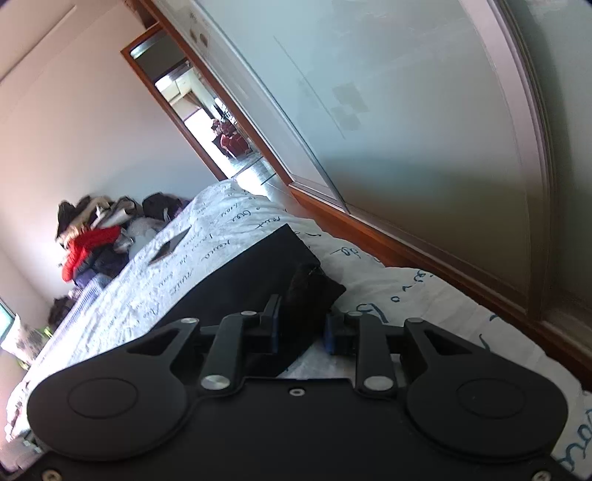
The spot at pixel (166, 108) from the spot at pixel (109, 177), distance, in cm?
86.8 cm.
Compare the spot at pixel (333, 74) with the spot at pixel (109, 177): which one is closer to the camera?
The spot at pixel (333, 74).
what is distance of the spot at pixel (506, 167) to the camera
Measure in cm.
24.6 cm.
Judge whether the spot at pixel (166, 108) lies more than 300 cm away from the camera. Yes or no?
No.
